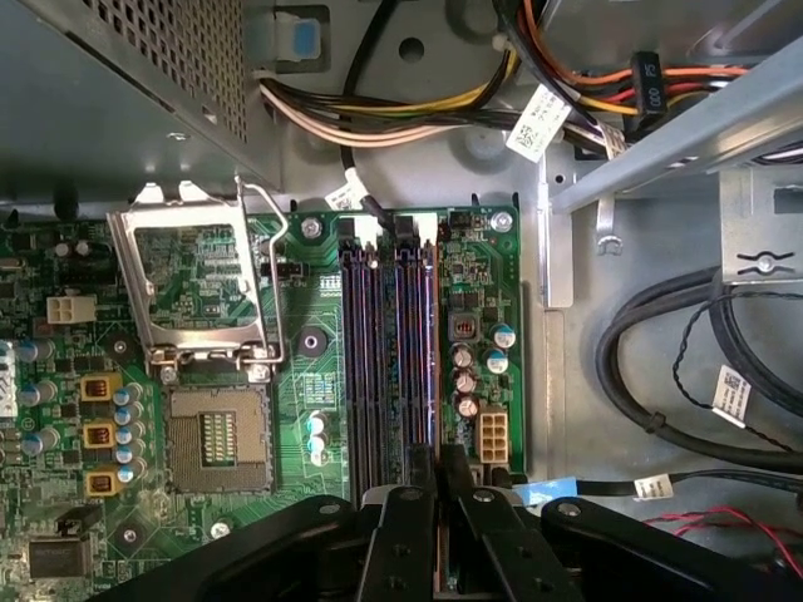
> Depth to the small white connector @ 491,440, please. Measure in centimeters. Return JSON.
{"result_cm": 18.1}
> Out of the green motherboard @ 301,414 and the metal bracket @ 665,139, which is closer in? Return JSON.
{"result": "metal bracket"}
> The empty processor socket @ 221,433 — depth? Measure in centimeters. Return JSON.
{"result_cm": 19.1}
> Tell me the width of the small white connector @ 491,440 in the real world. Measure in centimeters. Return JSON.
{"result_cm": 1.2}
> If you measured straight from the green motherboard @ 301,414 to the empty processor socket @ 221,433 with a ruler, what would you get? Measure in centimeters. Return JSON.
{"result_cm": 3.2}
